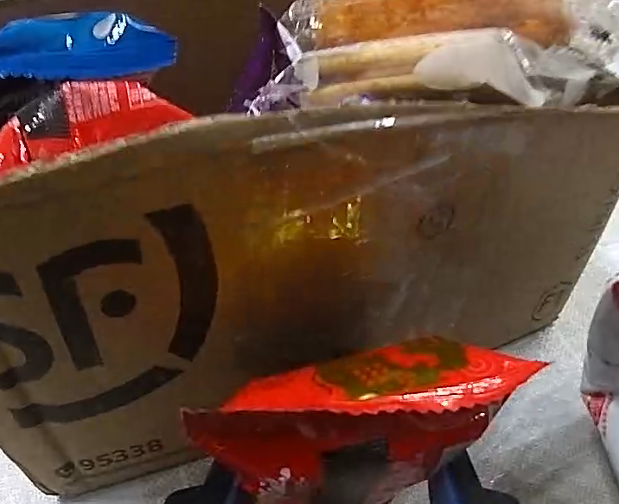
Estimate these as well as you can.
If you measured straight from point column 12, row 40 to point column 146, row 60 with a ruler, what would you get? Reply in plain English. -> I get 5.0 centimetres.
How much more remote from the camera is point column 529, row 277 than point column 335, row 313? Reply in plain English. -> by 4.2 centimetres
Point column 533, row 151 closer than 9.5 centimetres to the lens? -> Nope.
